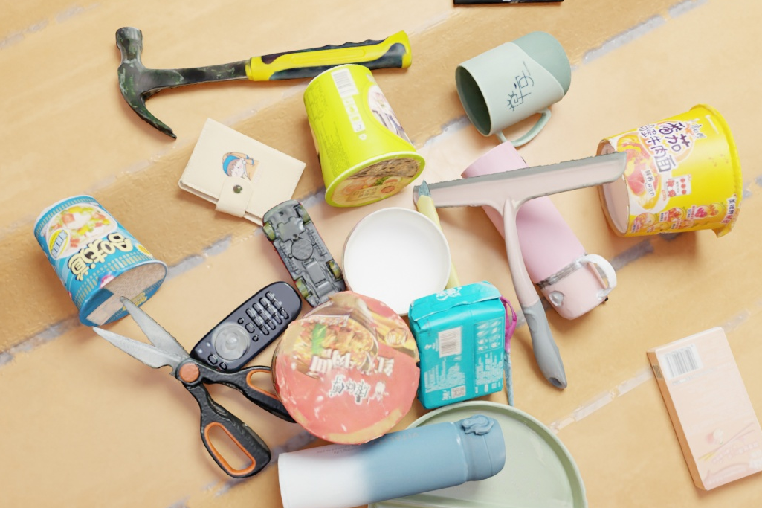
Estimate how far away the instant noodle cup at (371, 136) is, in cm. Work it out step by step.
Edge pixels: (349, 64), (379, 201)
Real size ≈ 14.9 cm
Apparent size = √((379 - 349)² + (201 - 64)²) = 140 px
Focal length ≈ 680 px
Distance = focal length × real size / apparent size = 680 × 14.9 / 140 = 72.4 cm
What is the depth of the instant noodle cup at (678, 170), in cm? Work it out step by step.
Edge pixels: (599, 187), (742, 187)
Real size ≈ 15.2 cm
Apparent size = 742 - 599 = 143 px
Distance = focal length × real size / apparent size = 680 × 15.2 / 143 = 72.3 cm
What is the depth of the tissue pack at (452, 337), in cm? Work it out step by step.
Edge pixels: (461, 285), (461, 401)
Real size ≈ 11.8 cm
Apparent size = 401 - 285 = 116 px
Distance = focal length × real size / apparent size = 680 × 11.8 / 116 = 69.2 cm
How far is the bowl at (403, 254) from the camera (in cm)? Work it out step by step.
Edge pixels: (341, 263), (451, 263)
Real size ≈ 11.7 cm
Apparent size = 451 - 341 = 110 px
Distance = focal length × real size / apparent size = 680 × 11.7 / 110 = 72.3 cm
